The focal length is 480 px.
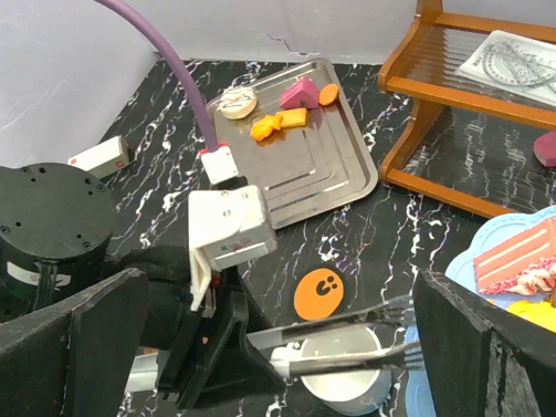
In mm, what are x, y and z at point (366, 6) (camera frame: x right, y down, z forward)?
(147, -333, 790)

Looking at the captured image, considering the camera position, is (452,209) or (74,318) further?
(452,209)

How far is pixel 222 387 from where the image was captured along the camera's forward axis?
330mm

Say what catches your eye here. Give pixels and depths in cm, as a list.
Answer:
- pink cake (523, 257): 32.8 cm
- white mug (342, 387): 47.8 cm

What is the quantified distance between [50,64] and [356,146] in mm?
615

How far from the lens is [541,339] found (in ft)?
0.284

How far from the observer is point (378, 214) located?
0.669 metres

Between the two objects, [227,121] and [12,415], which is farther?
[227,121]

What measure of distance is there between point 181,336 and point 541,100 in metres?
0.438

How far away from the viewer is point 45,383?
91 mm

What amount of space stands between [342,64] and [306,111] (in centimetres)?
12.5

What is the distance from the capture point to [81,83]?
100.4 cm

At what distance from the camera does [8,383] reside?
0.080 metres

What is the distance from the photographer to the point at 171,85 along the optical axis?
1025 mm

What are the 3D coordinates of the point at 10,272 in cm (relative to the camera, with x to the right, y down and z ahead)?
(-13.1, 3.2, 24.0)

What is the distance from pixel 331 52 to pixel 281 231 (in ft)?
1.263

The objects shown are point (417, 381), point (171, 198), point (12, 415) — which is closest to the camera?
point (12, 415)

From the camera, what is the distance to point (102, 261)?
25.8 cm
